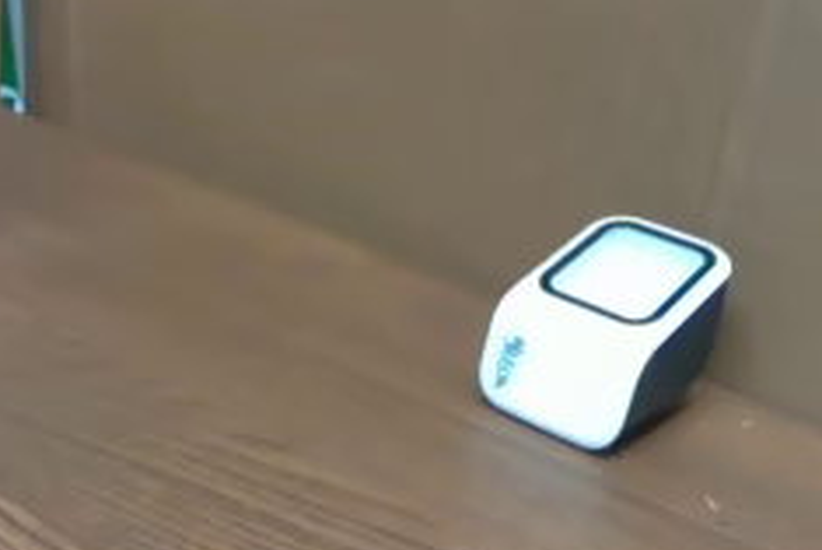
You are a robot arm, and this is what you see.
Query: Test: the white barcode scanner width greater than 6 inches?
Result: No
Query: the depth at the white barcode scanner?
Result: Roughly 22.3 inches
